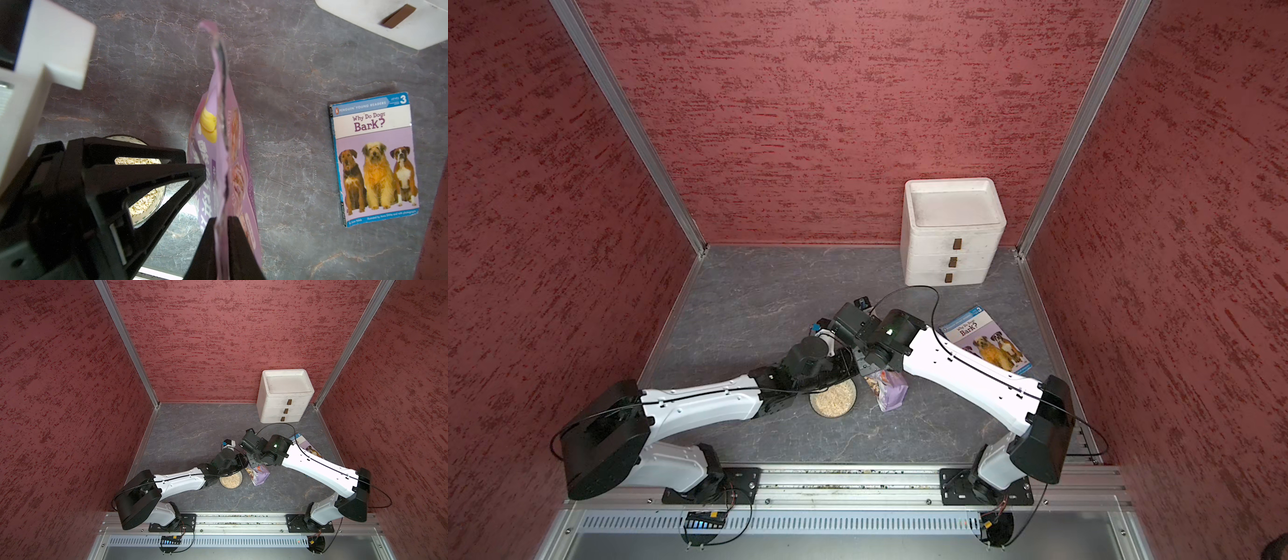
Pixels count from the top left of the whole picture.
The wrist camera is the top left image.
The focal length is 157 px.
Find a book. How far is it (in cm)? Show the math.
Location: (374, 157)
Opposite edges: (368, 98), (383, 219)
Size in the image = sqrt((383 - 368)^2 + (219 - 98)^2) = 122 px
Actual size: about 22.8 cm
Distance = focal length * actual size / size in the image = 157 * 22.8 / 122 = 29.3 cm
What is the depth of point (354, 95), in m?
0.317
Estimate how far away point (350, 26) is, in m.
0.315
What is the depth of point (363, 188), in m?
0.314
